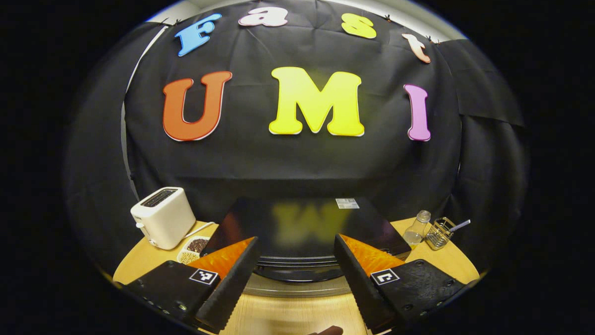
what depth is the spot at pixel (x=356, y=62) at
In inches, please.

about 18.8 in

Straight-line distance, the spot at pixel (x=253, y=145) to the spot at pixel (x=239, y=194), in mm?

about 203 mm

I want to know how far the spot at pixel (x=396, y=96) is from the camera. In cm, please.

about 50.6 cm

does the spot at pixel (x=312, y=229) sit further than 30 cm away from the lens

no

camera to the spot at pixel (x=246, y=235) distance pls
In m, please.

about 0.220 m

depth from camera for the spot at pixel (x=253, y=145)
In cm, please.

about 49.9 cm

